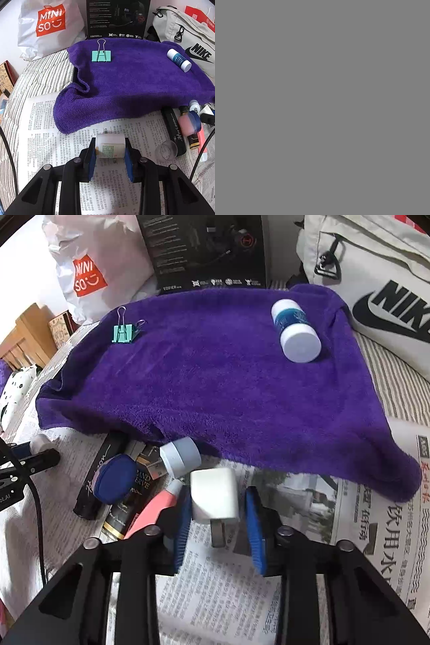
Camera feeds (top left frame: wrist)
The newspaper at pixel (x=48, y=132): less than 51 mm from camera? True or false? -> False.
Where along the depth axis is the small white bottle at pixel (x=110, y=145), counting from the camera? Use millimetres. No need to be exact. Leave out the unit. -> 95
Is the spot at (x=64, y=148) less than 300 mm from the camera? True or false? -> True.
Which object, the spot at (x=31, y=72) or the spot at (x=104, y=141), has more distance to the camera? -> spot at (x=31, y=72)
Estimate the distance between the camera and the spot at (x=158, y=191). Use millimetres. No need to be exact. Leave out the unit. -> 38
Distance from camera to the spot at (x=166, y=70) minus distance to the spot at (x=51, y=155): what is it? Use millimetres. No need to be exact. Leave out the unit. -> 95
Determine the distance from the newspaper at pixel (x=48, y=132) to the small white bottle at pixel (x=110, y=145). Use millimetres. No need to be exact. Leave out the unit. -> 95
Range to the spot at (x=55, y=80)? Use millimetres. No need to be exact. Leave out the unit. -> 191
